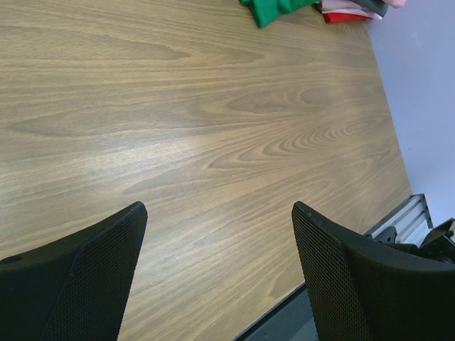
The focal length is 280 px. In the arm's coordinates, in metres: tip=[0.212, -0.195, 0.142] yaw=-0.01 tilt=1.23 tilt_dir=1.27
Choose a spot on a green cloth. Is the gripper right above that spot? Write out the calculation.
Green cloth: at (266, 11)
Where the gripper would land: (132, 223)
Error right in the picture ≈ 0.159 m
Error up in the picture ≈ 0.310 m
Picture right, in the arm's axes = (cos(yaw), sin(yaw)) = (cos(-0.01), sin(-0.01)) = (1.000, -0.010)
Picture up, in the arm's axes = (-sin(yaw), cos(yaw)) = (0.010, 1.000)
Move = error right × picture right + error up × picture up = 0.159 × (1.000, -0.010) + 0.310 × (0.010, 1.000) = (0.162, 0.308) m
New position = tip + move = (0.212, -0.195) + (0.162, 0.308) = (0.374, 0.113) m
Distance to move = √(0.162² + 0.308²) = 0.348 m
Lined up (within 0.02 m)? 0.348 ≥ 0.02, so no
